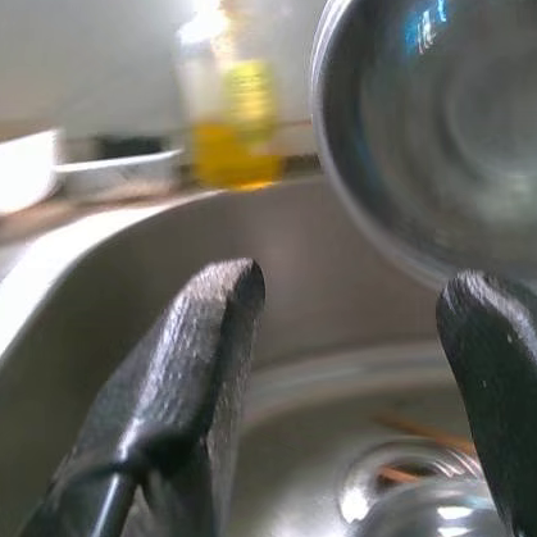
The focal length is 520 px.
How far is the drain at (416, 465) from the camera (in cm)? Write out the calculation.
Real size ≈ 9.8 cm
Edges: (340, 492), (459, 451)
Size in the image = √((459 - 340)² + (492 - 451)²) = 126 px
Distance from the camera = focal length · real size / size in the image = 520 · 9.8 / 126 = 40.4 cm
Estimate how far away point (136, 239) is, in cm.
35.3
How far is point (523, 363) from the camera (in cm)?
6.8
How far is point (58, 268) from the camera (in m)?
0.291
